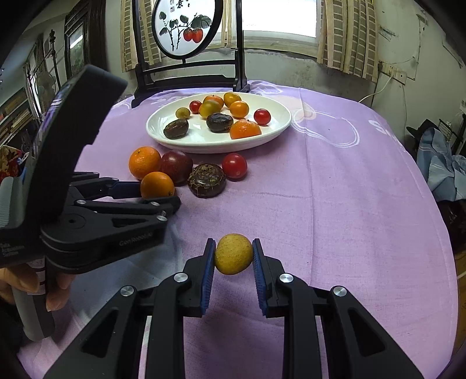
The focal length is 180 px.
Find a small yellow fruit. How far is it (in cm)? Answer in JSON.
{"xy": [233, 253], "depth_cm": 10.3}
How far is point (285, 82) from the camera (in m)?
0.876
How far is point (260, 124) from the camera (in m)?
0.295
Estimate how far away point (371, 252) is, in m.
0.136
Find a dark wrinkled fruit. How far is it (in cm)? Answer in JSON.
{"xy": [177, 129], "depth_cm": 25.9}
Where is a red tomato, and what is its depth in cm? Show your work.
Location: (233, 163)
Opposite edges: (234, 152), (234, 179)
Size in pixels = 179 - 152 = 27 px
True size ≈ 3.1 cm
Depth = focal length · true size / size in pixels = 180 · 3.1 / 27 = 20.7 cm
